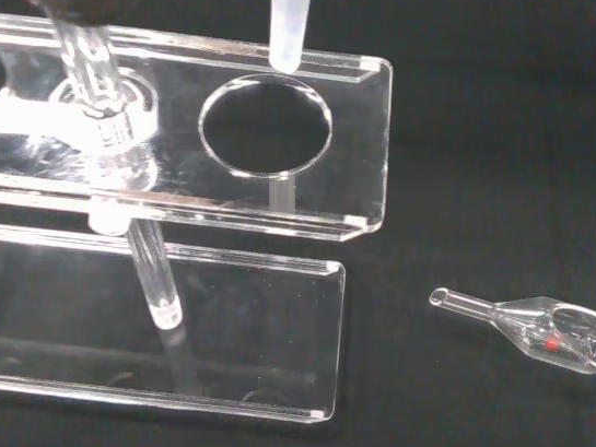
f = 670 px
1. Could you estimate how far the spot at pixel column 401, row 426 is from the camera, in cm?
Around 36.2 cm.
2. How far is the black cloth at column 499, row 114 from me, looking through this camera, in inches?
Somewhere near 19.0 in.
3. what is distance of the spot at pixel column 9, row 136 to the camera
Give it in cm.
That's 22.2 cm.
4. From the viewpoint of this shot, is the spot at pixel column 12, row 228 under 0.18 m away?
No.
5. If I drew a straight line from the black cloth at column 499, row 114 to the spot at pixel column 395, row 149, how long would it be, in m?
Somewhere around 0.085 m.
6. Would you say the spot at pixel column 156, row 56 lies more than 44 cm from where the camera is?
No.
